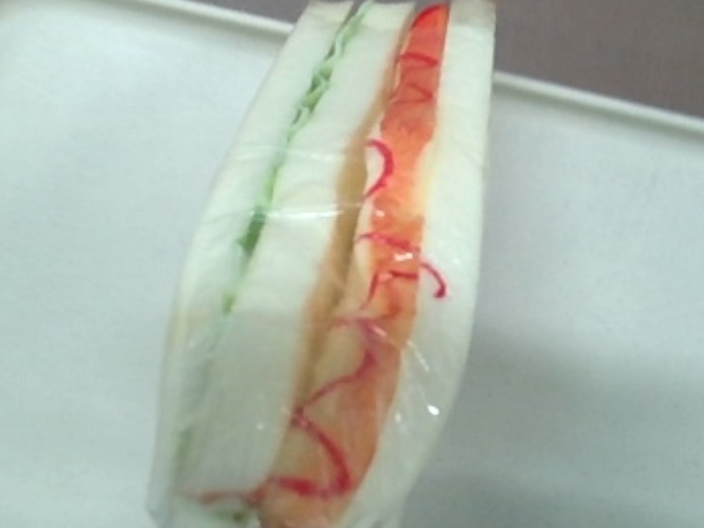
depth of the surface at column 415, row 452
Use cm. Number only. 12.7
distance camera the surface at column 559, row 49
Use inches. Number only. 9.7
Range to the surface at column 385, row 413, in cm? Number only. 12.7
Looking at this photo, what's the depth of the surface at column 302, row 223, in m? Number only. 0.145
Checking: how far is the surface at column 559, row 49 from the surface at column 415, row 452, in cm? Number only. 16.4
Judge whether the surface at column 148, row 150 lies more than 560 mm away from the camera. No
